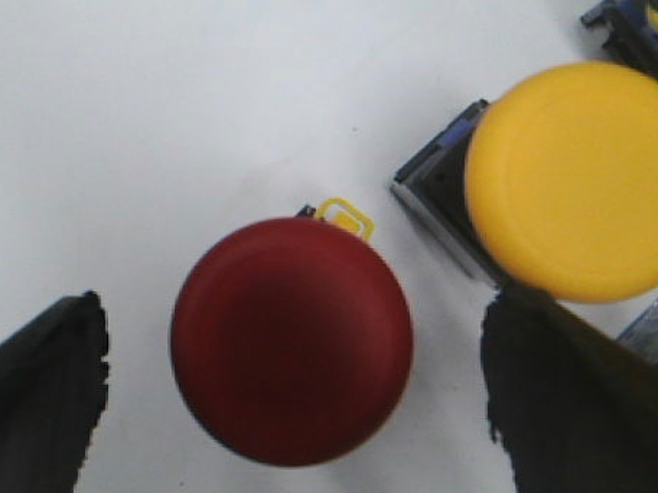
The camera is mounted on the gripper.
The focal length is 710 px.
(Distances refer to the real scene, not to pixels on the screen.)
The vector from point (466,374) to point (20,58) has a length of 14.3 cm.
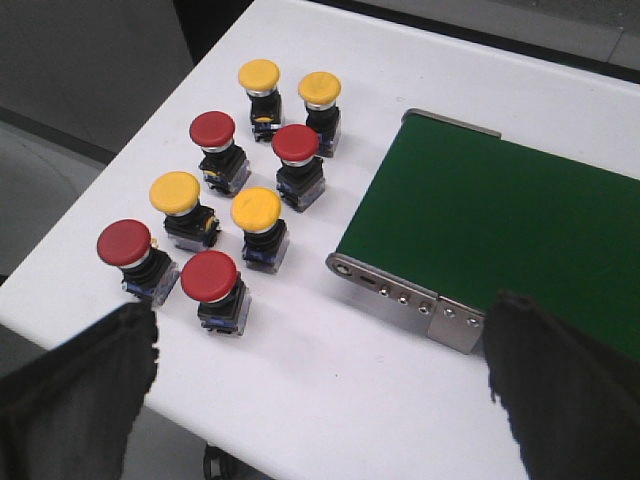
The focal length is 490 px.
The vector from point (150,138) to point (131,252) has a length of 19.6 cm.
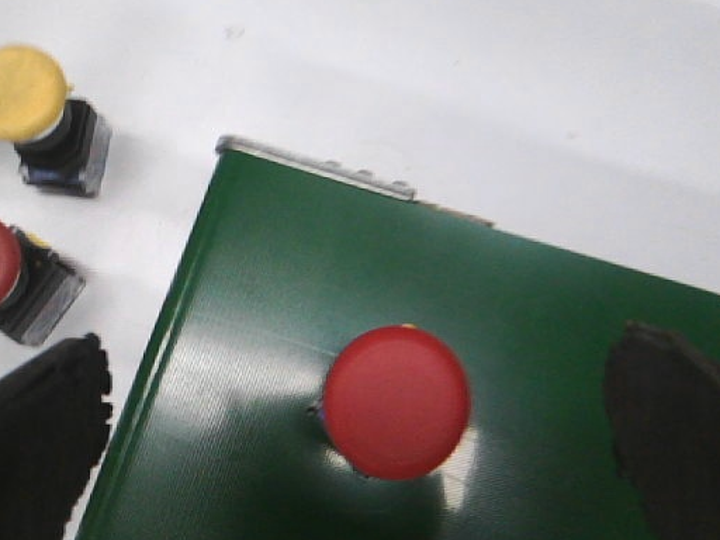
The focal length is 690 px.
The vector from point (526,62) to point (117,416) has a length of 26.0 cm.
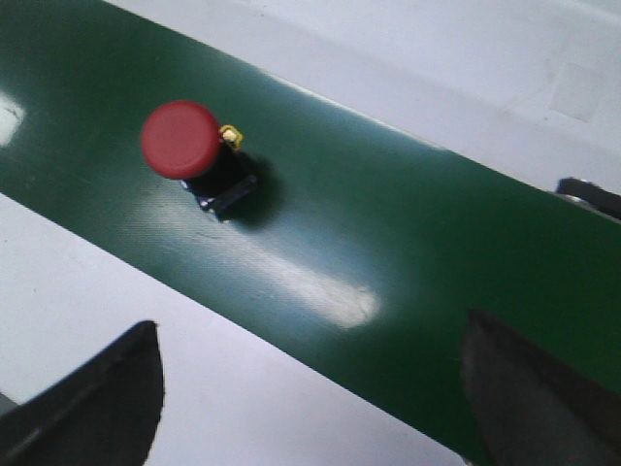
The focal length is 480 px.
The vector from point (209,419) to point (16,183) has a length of 19.8 cm.
